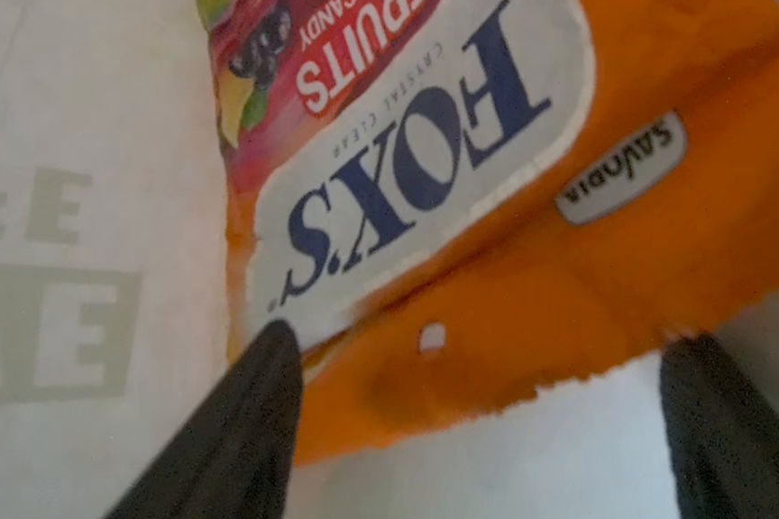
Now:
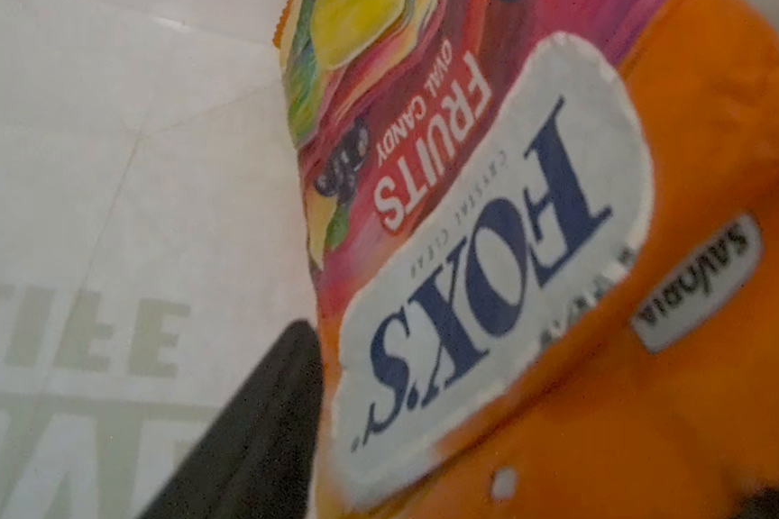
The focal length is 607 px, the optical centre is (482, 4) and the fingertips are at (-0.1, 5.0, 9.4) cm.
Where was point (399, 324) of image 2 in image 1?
[319, 199]
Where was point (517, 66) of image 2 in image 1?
out of view
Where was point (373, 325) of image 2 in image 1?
[292, 200]
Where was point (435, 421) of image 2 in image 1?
[356, 284]
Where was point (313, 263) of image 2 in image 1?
[225, 141]
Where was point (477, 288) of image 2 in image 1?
[405, 168]
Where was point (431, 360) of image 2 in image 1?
[353, 231]
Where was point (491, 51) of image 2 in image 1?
out of view
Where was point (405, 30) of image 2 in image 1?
out of view
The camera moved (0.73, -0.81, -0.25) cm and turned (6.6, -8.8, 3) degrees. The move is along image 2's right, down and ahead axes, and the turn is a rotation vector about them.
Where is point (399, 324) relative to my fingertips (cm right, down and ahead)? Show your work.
Match in image 1: (319, 199)
Lens distortion: small, but non-square pixels can throw off triangulation
Depth by eye ≈ 9.0 cm
Right of the camera ≈ -1.2 cm
Down from the camera ≈ 4.4 cm
Offset = (right, down, depth) - fingertips = (-1.2, 4.4, 9.0) - (-0.1, 5.0, 9.4) = (-1.1, -0.6, -0.4) cm
Would closing now pinch that exact spot? yes
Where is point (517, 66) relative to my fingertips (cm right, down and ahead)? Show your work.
Match in image 1: out of view, so can't triangulate
Depth by eye ≈ 8.6 cm
Right of the camera = (x - centre x) * depth / focal length = (517 - 482) * 8.6 / 607 = 0.5 cm
Down from the camera = (y - centre y) * depth / focal length = (66 - 4) * 8.6 / 607 = 0.9 cm
Offset = (right, down, depth) - fingertips = (0.5, 0.9, 8.6) - (-0.1, 5.0, 9.4) = (0.6, -4.1, -0.8) cm
Would closing now pinch that exact spot? no
